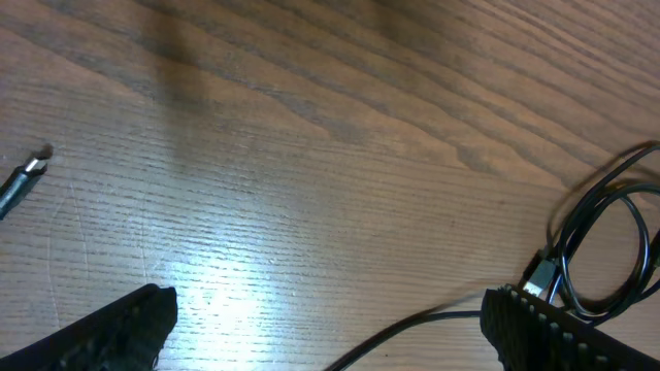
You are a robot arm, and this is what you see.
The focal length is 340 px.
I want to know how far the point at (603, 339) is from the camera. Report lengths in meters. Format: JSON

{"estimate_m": 0.063}

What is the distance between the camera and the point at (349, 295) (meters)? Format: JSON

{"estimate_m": 0.209}

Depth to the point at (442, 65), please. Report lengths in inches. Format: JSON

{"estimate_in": 7.2}

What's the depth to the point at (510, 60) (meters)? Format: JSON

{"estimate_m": 0.194}

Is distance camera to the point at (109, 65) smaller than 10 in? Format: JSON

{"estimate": true}

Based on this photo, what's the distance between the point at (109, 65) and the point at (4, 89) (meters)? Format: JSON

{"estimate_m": 0.039}

